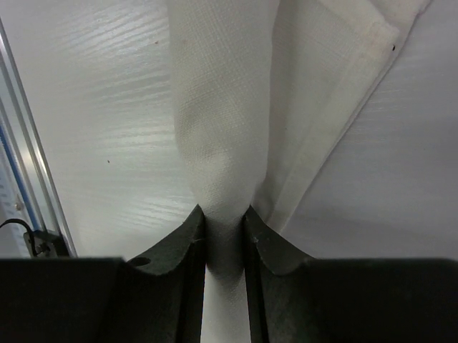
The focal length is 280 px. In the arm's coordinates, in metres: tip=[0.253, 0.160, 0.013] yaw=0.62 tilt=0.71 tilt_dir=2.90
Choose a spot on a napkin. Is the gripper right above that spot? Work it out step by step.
Napkin: pixel (222, 107)
Going straight down, the gripper lands at: (232, 204)
Gap right in the picture: about 0.008 m, after correcting for the viewing angle (in raw pixels, the point is left of the landing spot)
Gap up in the picture: about 0.057 m
Picture right, in the arm's axes = (cos(yaw), sin(yaw)) = (cos(0.62), sin(0.62)) = (0.814, 0.581)
Picture up, in the arm's axes = (-sin(yaw), cos(yaw)) = (-0.581, 0.814)
Move = gap right * picture right + gap up * picture up = 0.008 * (0.814, 0.581) + 0.057 * (-0.581, 0.814) = (-0.027, 0.051) m
Goal = tip + move = (0.253, 0.160) + (-0.027, 0.051) = (0.226, 0.211) m
Length of the move = sqrt((-0.027)^2 + 0.051^2) = 0.058 m
Lined up (within 0.02 m)? 0.058 >= 0.02, so no
